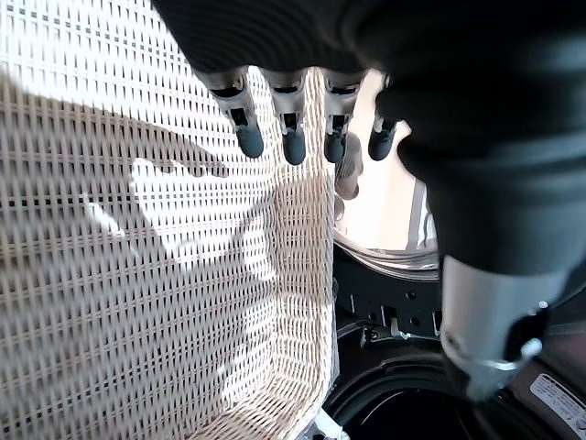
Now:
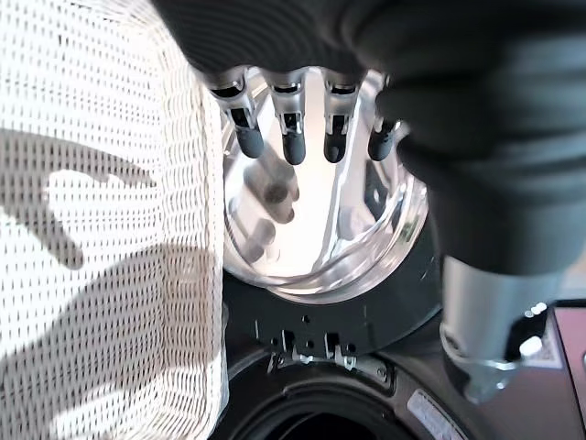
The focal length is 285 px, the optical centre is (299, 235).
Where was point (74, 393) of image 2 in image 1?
[212, 356]
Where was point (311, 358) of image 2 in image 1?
[409, 335]
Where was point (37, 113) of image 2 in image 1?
[182, 84]
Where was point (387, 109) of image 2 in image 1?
on the gripper
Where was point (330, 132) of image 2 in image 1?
on the gripper
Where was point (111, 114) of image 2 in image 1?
hidden
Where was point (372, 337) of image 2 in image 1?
hidden
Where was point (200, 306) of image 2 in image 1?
[314, 279]
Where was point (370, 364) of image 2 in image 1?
hidden
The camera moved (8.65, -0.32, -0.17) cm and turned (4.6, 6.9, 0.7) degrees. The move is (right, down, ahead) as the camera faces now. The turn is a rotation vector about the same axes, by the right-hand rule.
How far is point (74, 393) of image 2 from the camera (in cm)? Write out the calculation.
In image 1: (212, 356)
Lens distortion: small
Without the rotation = (212, 356) rotated by (-4.6, -6.9, -0.7) degrees = (170, 392)
Parallax in x = 170 - 74 = 96 px
Pixels from centre = 170 - 299 = -129 px
Depth = (focal length * move right - pixels from centre * move ahead) / parallax = (285 * 8.65 - (-129) * (-0.17)) / 96 = (2465.25 - 21.93) / 96 = 2443.32 / 96 = 25.5 cm
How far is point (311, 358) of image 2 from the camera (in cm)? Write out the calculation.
In image 1: (409, 335)
Lens distortion: small
Without the rotation = (409, 335) rotated by (-4.6, -6.9, -0.7) degrees = (375, 356)
Parallax in x = 375 - 311 = 64 px
Pixels from centre = 375 - 299 = 76 px
Depth = (focal length * move right - pixels from centre * move ahead) / parallax = (285 * 8.65 - 76 * (-0.17)) / 64 = (2465.25 - (-12.92)) / 64 = 2478.17 / 64 = 38.7 cm
